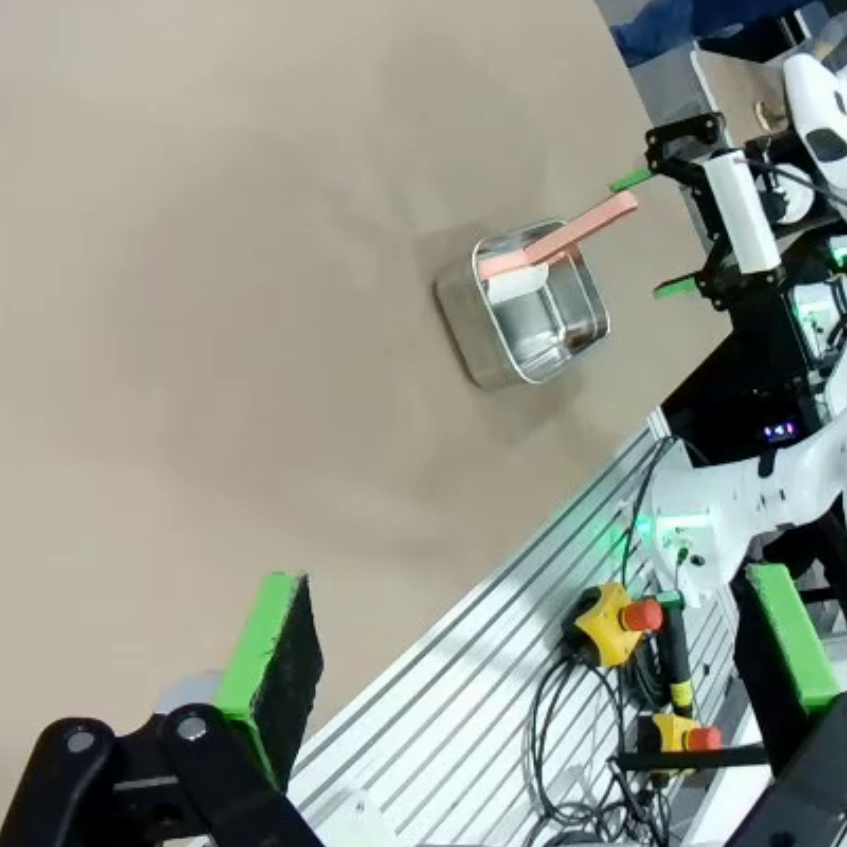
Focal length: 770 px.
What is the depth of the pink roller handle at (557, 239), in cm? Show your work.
Physical size ≈ 14.1 cm
Endpoints: (479, 277), (635, 202)
Size in pixels = √((635 − 479)² + (277 − 202)²) = 173 px
Depth = focal length × physical size / size in pixels = 770 × 14.1 / 173 = 62.8 cm
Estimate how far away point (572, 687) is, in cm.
88.3
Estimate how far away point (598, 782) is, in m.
0.873
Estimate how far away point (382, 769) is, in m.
0.634
